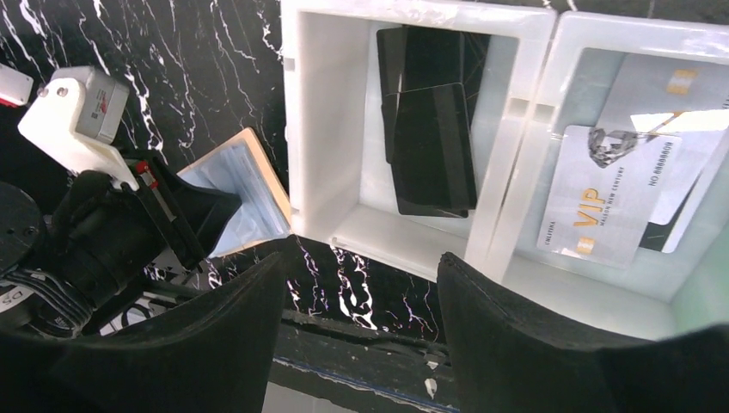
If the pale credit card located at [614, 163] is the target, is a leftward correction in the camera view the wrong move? yes
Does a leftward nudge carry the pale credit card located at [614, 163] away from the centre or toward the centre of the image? toward the centre
